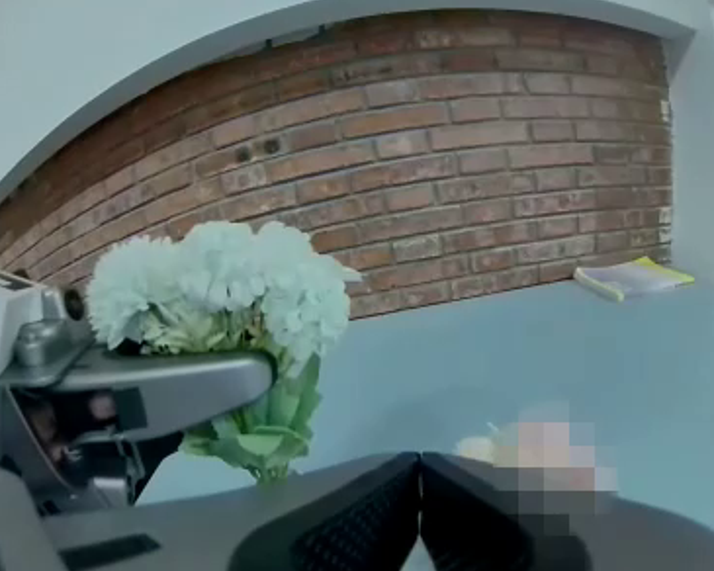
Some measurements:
the spot at (x=578, y=173) observed depth (inches): 22.8
the spot at (x=476, y=219) range from camera (inches): 25.5
the spot at (x=323, y=405) distance to camera (inches): 17.4
